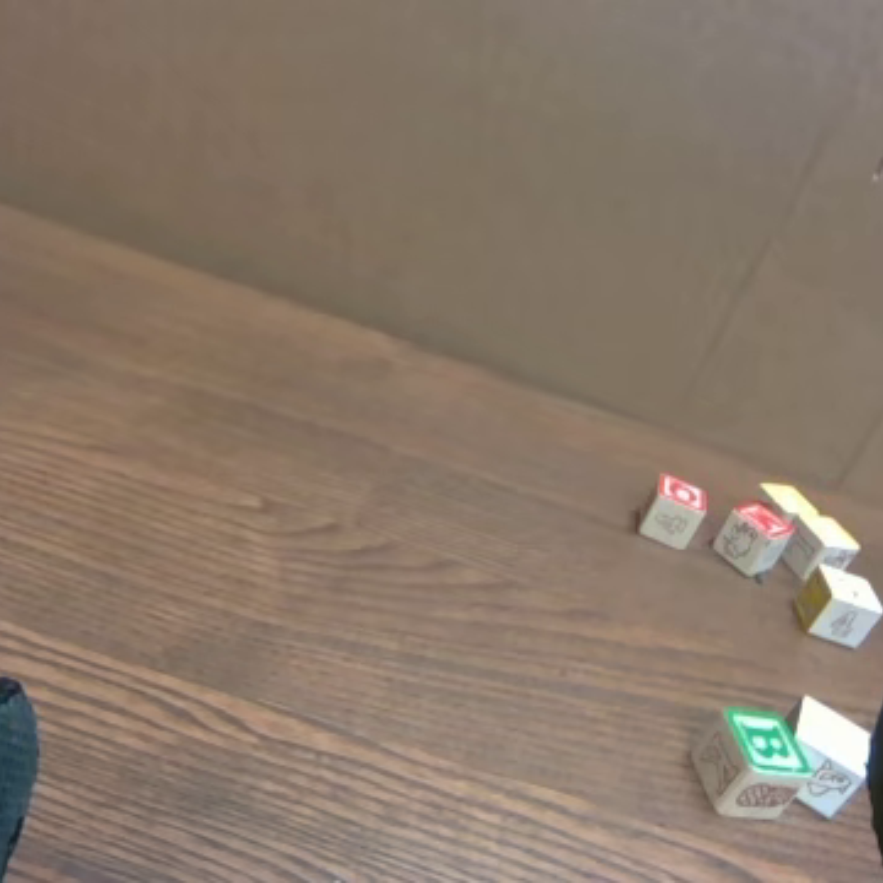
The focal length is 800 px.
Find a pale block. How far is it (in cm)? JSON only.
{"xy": [751, 538], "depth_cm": 47.6}
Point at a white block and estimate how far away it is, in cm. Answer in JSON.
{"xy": [675, 511], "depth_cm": 47.2}
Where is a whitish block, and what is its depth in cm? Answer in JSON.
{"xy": [751, 764], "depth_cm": 30.6}
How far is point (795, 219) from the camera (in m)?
0.552
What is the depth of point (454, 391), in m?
0.577
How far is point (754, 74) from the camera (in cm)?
51.5
